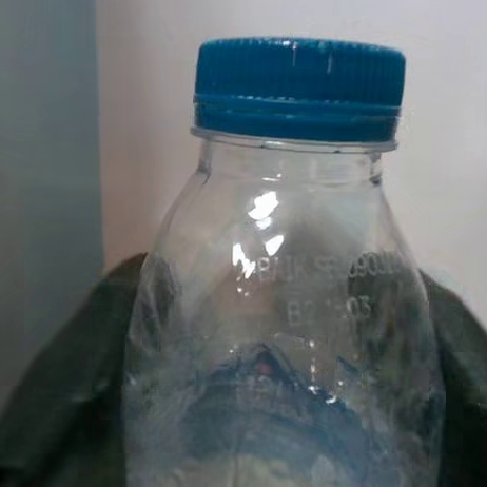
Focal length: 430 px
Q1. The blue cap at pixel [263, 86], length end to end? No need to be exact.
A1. I'd guess 3 centimetres.

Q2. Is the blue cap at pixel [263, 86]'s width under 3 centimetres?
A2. yes

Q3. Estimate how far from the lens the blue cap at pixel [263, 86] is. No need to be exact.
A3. I'd estimate 6 centimetres.

